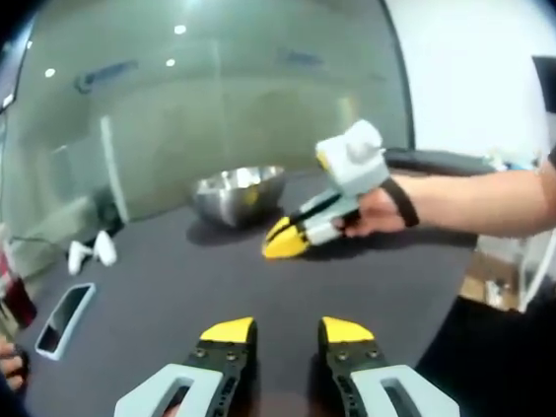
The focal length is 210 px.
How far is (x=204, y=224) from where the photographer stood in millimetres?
436

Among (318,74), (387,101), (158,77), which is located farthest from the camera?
(387,101)

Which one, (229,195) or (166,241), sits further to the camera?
(166,241)

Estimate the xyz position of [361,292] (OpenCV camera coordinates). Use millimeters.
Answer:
(84, 84, 187)

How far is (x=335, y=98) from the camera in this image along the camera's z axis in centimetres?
83.8

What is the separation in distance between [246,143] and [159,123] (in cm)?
32.5

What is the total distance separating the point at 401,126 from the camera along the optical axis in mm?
1101

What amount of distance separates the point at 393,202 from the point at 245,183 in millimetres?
335

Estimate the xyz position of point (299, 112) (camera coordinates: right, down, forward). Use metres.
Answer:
(0.082, -0.388, 0.784)

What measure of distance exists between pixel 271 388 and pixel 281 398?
0.037ft

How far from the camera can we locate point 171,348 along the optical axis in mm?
145

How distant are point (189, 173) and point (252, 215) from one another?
1.409 ft

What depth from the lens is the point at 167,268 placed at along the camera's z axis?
28.3 cm

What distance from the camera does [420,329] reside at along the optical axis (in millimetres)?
124

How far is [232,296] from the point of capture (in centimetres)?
21.3

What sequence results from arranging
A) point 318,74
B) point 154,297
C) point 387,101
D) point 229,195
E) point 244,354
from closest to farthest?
point 244,354 → point 154,297 → point 229,195 → point 318,74 → point 387,101

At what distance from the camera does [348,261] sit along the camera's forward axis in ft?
0.78

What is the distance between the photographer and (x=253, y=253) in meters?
0.29

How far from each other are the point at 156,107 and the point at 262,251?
0.60 m

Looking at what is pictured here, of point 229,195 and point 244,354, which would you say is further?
point 229,195

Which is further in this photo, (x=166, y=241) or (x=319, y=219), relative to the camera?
(x=166, y=241)

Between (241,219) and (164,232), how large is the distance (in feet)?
0.74

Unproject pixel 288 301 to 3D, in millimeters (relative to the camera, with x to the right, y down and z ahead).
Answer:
(10, 93, 195)
